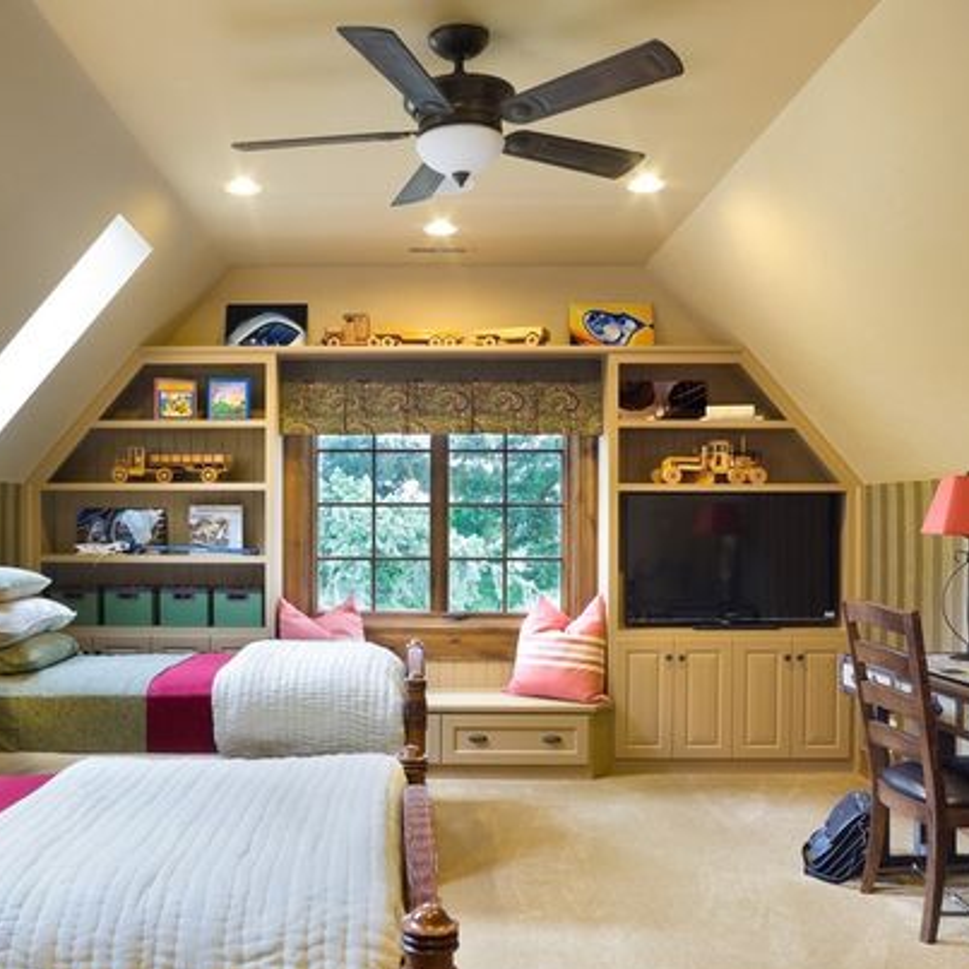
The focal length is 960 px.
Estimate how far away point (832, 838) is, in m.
3.52
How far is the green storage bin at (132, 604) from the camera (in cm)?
509.8
